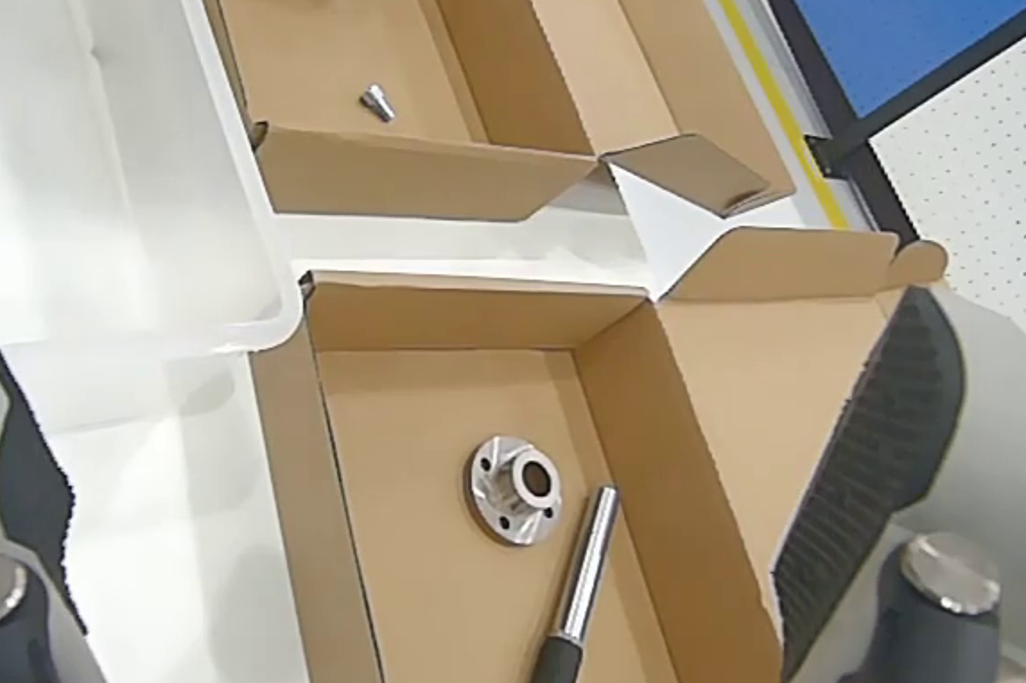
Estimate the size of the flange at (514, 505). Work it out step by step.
Actual span ≈ 5.0 cm
Edges: (514, 438), (514, 545)
Span in the image = 545 − 438 = 107 px
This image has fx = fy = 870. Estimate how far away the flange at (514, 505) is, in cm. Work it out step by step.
Depth = focal length × actual span / span in the image = 870 × 5.0 / 107 = 40.7 cm
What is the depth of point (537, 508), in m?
0.415
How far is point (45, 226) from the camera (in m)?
0.362
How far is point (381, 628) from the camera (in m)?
0.353
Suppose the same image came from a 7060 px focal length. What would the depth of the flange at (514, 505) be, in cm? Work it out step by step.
Depth = focal length × actual span / span in the image = 7060 × 5.0 / 107 = 329.9 cm
